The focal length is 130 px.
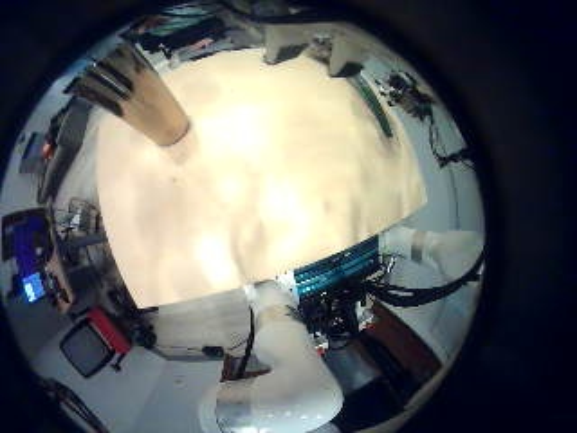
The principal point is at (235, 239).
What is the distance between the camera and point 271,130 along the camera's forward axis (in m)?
0.249

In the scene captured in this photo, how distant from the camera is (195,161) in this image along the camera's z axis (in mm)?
272

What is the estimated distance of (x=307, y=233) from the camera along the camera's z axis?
0.940ft

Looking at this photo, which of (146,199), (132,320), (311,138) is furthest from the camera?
(132,320)

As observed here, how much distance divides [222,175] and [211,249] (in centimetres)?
16.8

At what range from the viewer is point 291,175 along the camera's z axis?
26.7 centimetres

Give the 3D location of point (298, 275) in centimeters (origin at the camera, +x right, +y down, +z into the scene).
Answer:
(17.2, 9.9, 35.7)

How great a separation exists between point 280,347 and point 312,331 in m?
0.404

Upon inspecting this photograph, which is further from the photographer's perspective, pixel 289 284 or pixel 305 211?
pixel 289 284

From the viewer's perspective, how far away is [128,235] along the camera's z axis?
1.026ft

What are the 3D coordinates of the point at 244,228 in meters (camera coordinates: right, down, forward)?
(0.014, -0.026, 0.293)

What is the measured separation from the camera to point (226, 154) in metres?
0.266

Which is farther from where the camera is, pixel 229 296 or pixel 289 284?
pixel 229 296

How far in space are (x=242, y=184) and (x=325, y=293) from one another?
40.1 cm

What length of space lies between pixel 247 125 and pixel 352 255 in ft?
1.505

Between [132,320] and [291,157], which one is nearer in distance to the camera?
[291,157]

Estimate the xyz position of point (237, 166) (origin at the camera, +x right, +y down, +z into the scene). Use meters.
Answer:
(-0.002, -0.159, 0.270)

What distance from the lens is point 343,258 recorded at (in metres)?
0.338

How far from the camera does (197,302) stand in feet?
4.100

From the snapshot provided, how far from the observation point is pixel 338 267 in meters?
0.344

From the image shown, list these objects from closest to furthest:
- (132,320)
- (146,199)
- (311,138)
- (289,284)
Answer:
1. (311,138)
2. (146,199)
3. (289,284)
4. (132,320)

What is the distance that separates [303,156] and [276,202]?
13.1cm

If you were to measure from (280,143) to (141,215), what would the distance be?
381 mm
